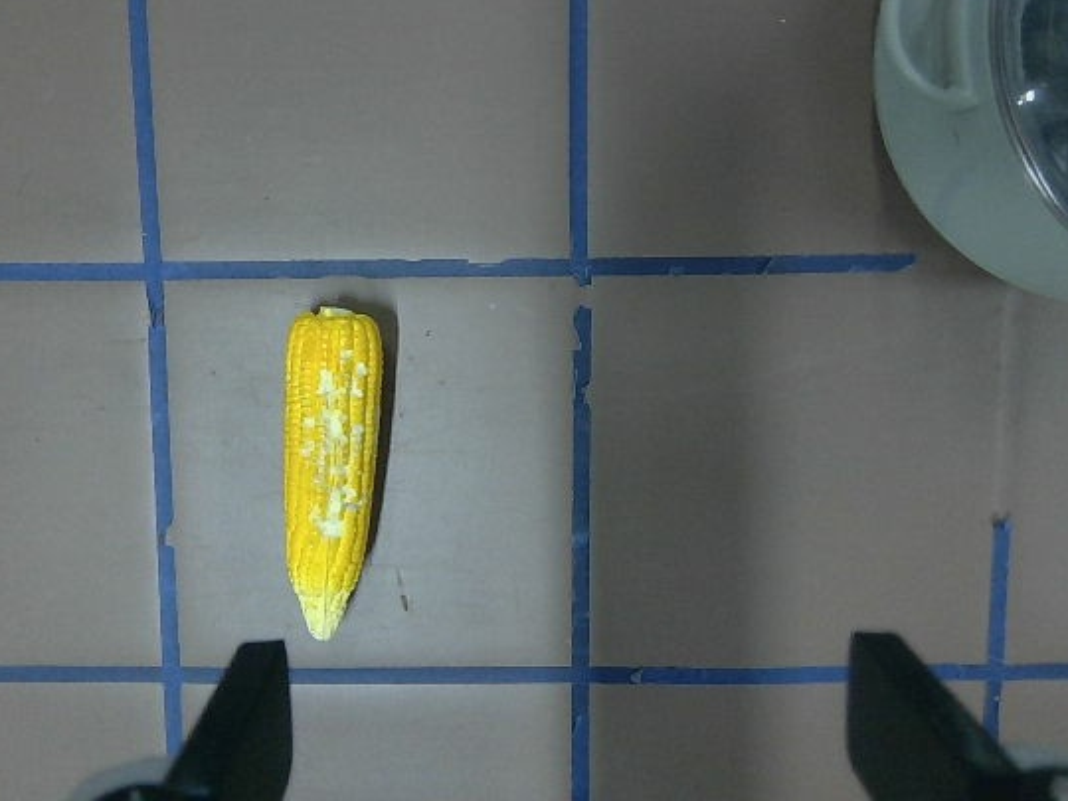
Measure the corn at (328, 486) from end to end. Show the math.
True span ~ 18.4 cm
Edge pixels: (323, 639), (336, 309)
Span in pixels = sqrt((336 - 323)**2 + (639 - 309)**2) = 330 px
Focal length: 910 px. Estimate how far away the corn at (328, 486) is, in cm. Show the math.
Distance from the camera = focal length * true span / span in pixels = 910 * 18.4 / 330 = 50.7 cm
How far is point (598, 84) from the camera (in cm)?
49.9
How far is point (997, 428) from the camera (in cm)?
51.7
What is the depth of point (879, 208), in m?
0.504
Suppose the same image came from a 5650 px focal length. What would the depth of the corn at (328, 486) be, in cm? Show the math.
Distance from the camera = focal length * true span / span in pixels = 5650 * 18.4 / 330 = 315.0 cm
